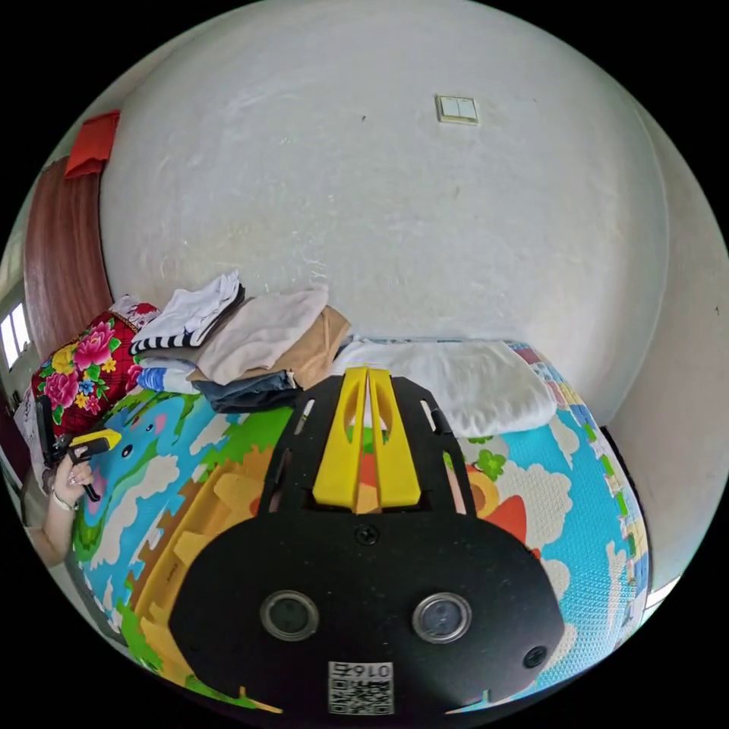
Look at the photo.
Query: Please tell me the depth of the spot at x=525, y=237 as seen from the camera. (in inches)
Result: approximately 18.5 inches
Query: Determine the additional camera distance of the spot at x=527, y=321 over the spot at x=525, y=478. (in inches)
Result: approximately 13.1 inches
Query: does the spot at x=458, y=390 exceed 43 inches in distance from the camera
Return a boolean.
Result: false
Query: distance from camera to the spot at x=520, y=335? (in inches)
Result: approximately 25.3 inches
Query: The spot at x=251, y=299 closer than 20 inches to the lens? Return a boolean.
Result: false
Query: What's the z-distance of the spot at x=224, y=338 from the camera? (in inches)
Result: approximately 21.3 inches
